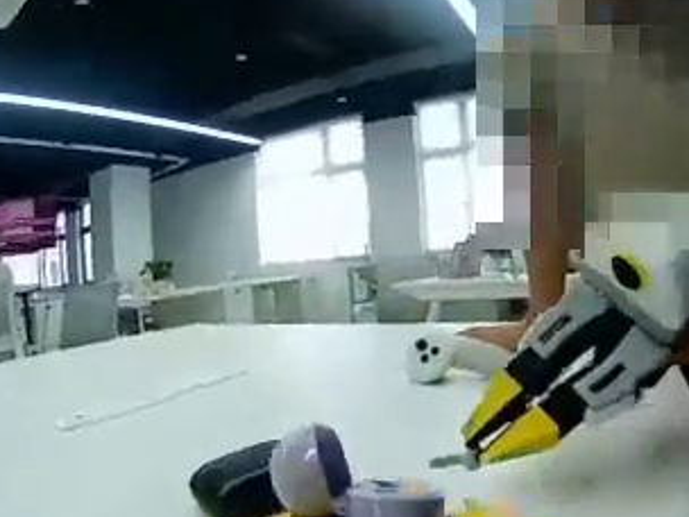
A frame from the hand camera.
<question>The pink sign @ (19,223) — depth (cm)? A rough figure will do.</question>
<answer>Estimated at 266 cm.</answer>
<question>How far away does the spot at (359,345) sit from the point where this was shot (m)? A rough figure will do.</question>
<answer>About 0.82 m from the camera.</answer>
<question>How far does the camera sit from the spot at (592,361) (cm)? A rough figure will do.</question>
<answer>Close to 26 cm.</answer>
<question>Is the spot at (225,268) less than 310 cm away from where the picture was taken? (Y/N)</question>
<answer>N</answer>
